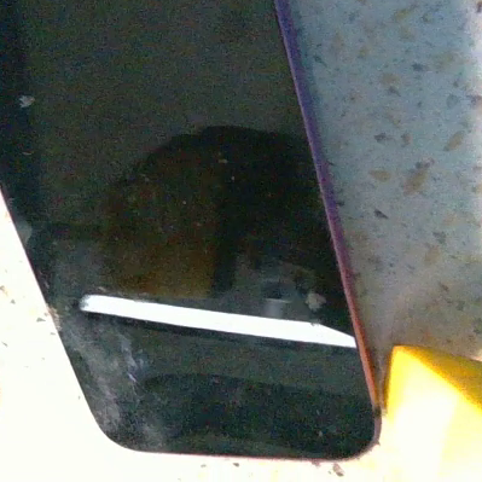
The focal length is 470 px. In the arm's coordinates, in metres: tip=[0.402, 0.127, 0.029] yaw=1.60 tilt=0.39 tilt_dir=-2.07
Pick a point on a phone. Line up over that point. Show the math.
Phone: pixel (156, 144)
Spot straight below the gripper: (205, 345)
Error right in the picture ≈ -0.009 m
Error up in the picture ≈ 0.043 m
Picture right, in the arm's axes = (cos(yaw), sin(yaw)) = (cos(1.60), sin(1.60)) = (-0.029, 1.000)
Picture up, in the arm's axes = (-sin(yaw), cos(yaw)) = (-1.000, -0.029)
Move = error right × picture right + error up × picture up = -0.009 × (-0.029, 1.000) + 0.043 × (-1.000, -0.029) = (-0.043, -0.010) m
Goal = tip + move = (0.402, 0.127) + (-0.043, -0.010) = (0.359, 0.117) m
Length of the move = √((-0.043)² + (-0.010)²) = 0.044 m
Lined up to begin with (within 0.02 m)? 0.044 ≥ 0.02, so no
